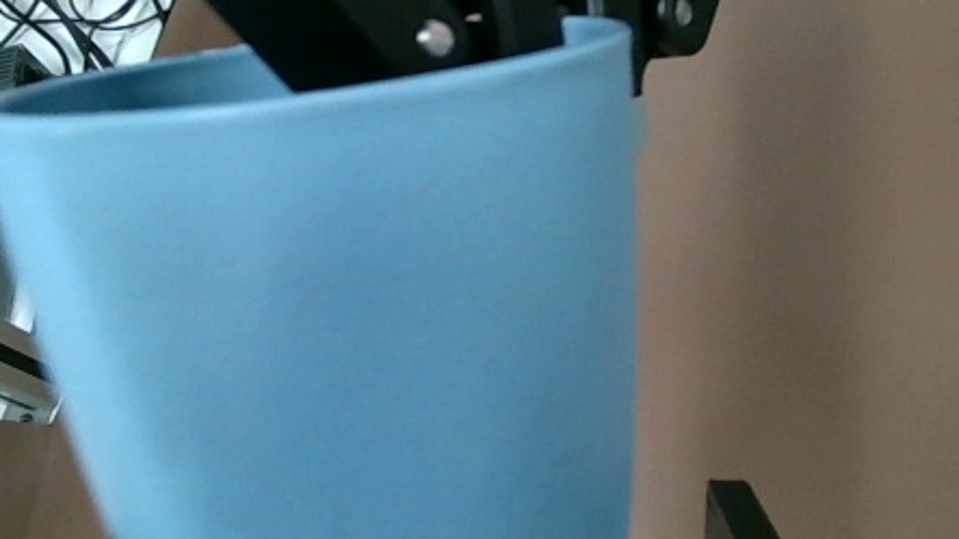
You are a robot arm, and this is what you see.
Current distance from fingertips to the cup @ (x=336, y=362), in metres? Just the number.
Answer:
0.082
